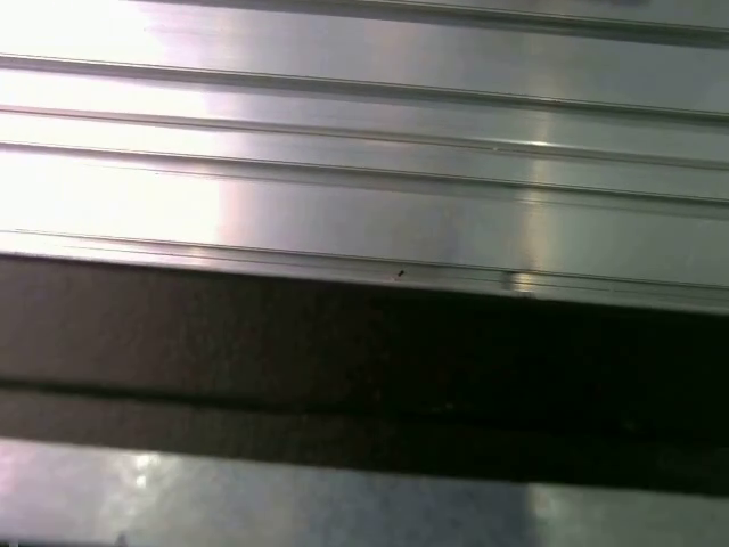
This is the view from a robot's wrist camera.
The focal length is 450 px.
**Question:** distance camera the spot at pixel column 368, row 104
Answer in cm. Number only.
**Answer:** 20.2

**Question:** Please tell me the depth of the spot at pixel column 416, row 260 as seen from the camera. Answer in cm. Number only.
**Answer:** 20.9

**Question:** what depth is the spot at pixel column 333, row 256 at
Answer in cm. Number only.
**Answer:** 20.8

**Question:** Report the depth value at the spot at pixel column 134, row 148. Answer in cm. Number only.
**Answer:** 20.6

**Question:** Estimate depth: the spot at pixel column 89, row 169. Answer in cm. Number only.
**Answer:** 20.8

